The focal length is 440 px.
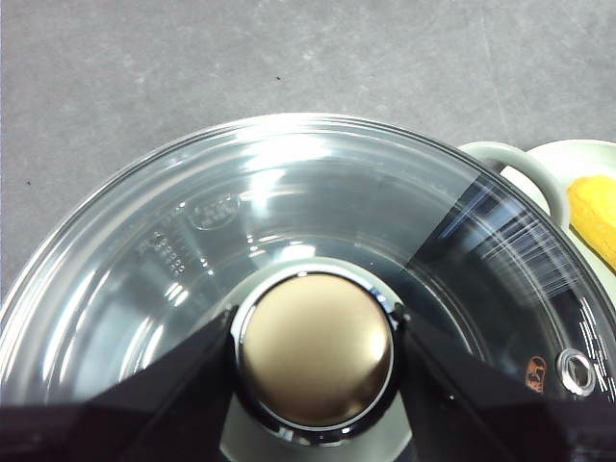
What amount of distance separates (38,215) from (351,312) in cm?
31.9

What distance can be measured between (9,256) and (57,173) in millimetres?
74

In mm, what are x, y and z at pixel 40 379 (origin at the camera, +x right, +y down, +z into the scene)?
(-94, 51, 151)

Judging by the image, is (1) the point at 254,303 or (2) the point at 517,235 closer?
(1) the point at 254,303

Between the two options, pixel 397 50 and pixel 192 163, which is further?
pixel 397 50

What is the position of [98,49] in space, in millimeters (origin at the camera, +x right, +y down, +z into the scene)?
(-201, -169, 407)

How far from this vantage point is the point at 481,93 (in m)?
0.408

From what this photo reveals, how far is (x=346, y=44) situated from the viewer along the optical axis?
428 millimetres

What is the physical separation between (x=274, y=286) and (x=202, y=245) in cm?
8.4

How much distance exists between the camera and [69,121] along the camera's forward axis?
0.374m

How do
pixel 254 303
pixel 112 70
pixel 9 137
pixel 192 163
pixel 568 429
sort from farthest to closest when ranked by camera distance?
pixel 112 70 > pixel 9 137 > pixel 192 163 > pixel 254 303 > pixel 568 429

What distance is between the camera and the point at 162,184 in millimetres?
171

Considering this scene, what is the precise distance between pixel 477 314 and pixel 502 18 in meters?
0.391

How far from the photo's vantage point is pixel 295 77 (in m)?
0.406

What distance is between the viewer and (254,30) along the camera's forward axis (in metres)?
0.430

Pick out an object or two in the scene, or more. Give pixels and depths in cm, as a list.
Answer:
- knob [316, 348]: 10.4 cm

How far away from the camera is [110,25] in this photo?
16.43 inches

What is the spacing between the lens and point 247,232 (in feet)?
0.618
